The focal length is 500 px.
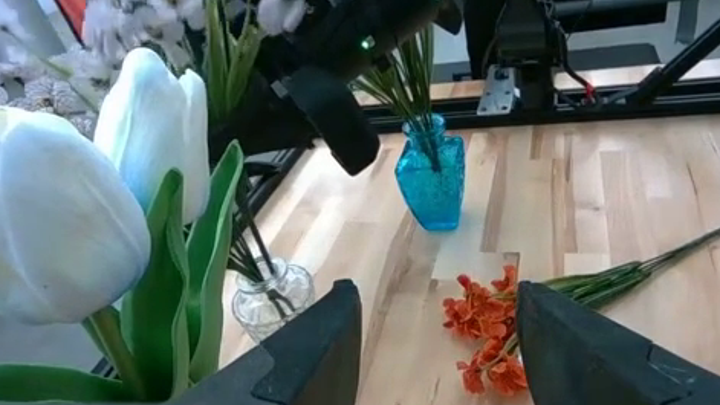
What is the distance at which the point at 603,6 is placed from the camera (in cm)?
89.2

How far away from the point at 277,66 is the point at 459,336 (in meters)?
0.282

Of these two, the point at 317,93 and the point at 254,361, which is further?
the point at 317,93

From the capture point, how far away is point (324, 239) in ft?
2.024

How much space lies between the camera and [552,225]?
0.531 m

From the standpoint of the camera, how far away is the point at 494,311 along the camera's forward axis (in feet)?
1.360

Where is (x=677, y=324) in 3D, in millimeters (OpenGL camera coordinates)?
(267, -103, -392)

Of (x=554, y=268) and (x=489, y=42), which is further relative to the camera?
(x=489, y=42)

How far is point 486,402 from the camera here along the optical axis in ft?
1.257

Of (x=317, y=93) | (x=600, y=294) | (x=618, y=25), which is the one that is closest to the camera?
(x=317, y=93)

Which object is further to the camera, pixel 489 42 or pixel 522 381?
pixel 489 42

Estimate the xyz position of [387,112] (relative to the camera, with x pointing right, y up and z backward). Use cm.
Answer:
(4.8, 15.1, -83.8)

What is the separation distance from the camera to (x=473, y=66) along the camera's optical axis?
1064 millimetres

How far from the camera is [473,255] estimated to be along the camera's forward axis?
1.723 ft

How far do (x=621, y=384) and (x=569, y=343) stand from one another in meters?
0.015

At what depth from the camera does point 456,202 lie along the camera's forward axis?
0.557 m

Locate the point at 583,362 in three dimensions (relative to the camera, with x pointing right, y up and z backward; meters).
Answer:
(0.034, -0.025, -0.073)

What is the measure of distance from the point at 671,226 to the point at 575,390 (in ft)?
1.628

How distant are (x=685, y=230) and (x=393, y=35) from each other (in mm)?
363

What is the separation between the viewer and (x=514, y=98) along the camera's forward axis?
2.431 ft

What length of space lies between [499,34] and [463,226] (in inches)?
10.79

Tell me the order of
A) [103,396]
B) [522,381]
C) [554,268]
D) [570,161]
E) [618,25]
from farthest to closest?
[618,25], [570,161], [554,268], [522,381], [103,396]

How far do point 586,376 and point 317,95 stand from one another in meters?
0.222
